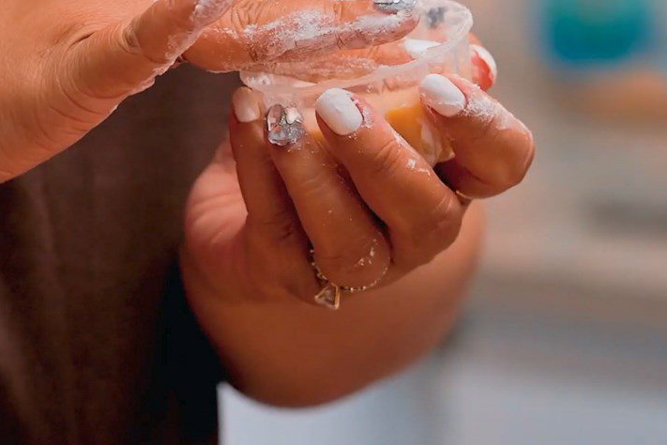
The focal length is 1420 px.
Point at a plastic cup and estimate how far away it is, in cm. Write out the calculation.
Location: (385, 79)
Opposite edges: (265, 109), (469, 58)
Size in pixels = sqrt((469 - 265)^2 + (109 - 58)^2) = 210 px
Physical size: about 6.4 cm
Distance from the camera = focal length * physical size / size in pixels = 1420 * 6.4 / 210 = 43.3 cm
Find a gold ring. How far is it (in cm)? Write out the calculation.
Location: (335, 289)
Opposite edges: (321, 285), (379, 283)
Size in pixels = sqrt((379 - 321)^2 + (285 - 283)^2) = 58 px
Physical size: about 1.9 cm
Distance from the camera = focal length * physical size / size in pixels = 1420 * 1.9 / 58 = 46.5 cm
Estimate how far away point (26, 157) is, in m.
0.405
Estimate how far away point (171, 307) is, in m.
0.540
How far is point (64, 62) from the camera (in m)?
0.384
